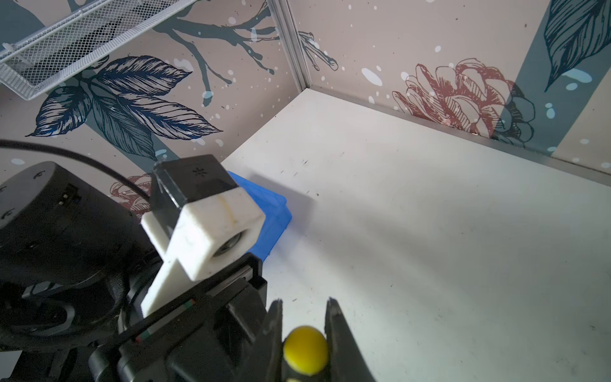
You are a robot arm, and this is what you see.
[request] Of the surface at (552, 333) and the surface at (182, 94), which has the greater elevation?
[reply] It's the surface at (182, 94).
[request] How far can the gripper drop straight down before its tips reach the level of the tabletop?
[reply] The drop is 25.4 centimeters.
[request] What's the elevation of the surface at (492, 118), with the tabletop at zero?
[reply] Its height is 1.8 centimeters.
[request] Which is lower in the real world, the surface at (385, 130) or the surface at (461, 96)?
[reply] It's the surface at (385, 130).
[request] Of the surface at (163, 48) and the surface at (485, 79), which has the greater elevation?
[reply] It's the surface at (163, 48).
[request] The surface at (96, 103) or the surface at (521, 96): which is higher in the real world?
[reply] It's the surface at (96, 103).
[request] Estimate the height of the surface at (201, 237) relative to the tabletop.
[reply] Its height is 29.5 centimeters.
